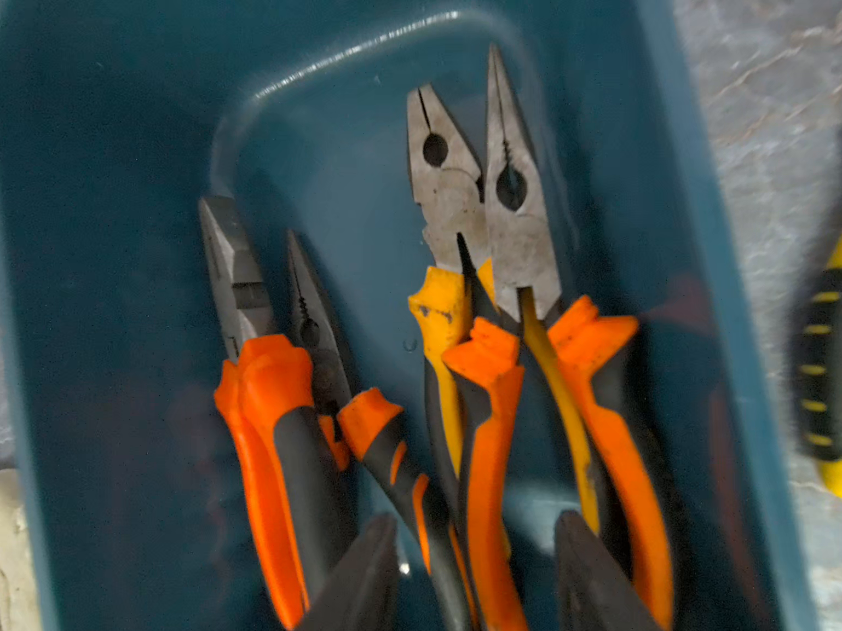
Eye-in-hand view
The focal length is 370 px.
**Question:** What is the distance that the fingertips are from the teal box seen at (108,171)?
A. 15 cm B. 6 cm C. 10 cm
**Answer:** A.

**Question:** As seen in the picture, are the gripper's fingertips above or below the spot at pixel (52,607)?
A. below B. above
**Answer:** B.

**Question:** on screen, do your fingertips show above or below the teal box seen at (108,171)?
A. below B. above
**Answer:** A.

